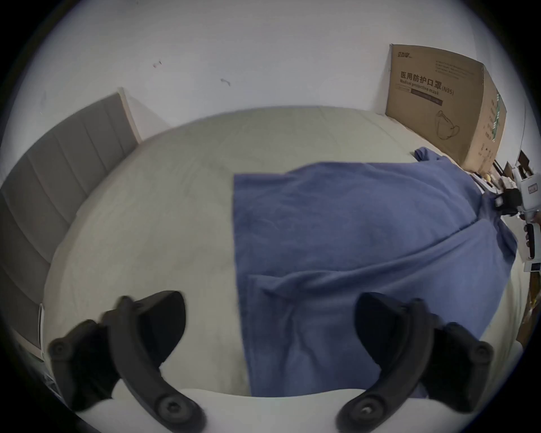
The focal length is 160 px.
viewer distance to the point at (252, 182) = 23.4 centimetres
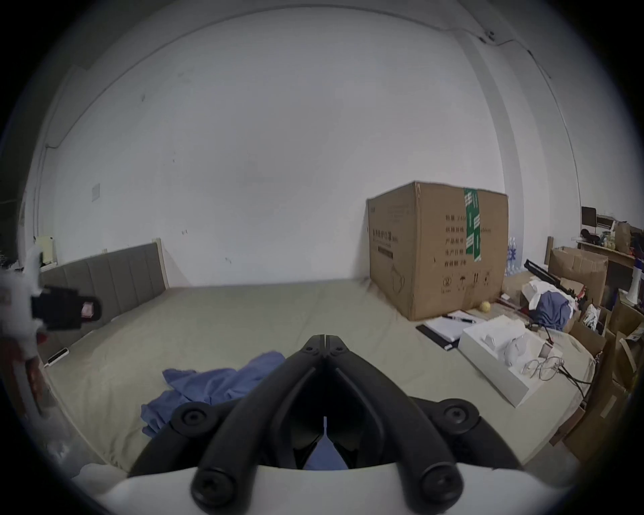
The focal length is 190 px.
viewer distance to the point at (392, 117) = 102.5 centimetres
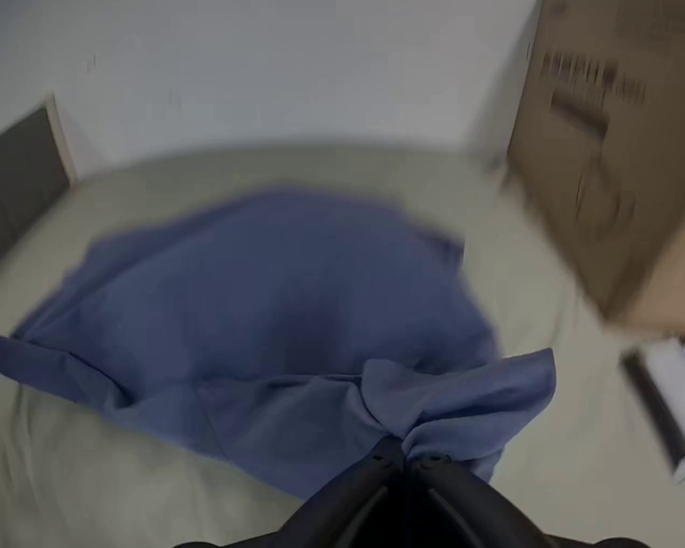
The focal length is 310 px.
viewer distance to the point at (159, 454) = 20.3 centimetres
